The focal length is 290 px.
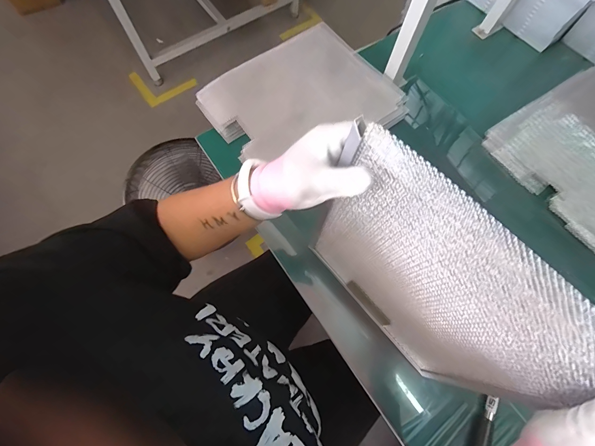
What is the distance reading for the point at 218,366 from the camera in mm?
271

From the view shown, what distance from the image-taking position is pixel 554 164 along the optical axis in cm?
53.1

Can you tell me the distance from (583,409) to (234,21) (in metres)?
1.82

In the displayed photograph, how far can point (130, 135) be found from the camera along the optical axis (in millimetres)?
1644

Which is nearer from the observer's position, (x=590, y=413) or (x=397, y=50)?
(x=590, y=413)

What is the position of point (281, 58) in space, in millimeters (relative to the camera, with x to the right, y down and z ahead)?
(-34, -348, 605)

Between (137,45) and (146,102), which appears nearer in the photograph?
(137,45)

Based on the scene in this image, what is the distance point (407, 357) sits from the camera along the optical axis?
0.46 meters

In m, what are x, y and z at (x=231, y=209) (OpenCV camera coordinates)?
(-0.074, -0.015, 0.322)

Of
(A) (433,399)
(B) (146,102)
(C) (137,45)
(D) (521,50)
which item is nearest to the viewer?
(D) (521,50)

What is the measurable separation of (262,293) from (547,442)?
0.60m

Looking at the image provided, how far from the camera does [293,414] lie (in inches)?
11.81

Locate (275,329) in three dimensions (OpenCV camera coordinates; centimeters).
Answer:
(-5.8, 27.5, 73.7)

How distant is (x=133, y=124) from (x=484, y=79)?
5.452 ft

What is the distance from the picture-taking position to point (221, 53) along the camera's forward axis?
1.59m

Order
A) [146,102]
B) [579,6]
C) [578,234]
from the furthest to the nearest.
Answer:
[146,102]
[579,6]
[578,234]

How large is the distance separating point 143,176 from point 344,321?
800 mm

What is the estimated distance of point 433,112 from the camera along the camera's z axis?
3.068 ft

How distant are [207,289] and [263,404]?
1.523 ft

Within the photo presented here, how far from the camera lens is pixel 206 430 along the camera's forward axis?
0.816 ft

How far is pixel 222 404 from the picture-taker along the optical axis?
25.7 cm

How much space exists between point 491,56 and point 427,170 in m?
0.57

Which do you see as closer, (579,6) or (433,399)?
(579,6)
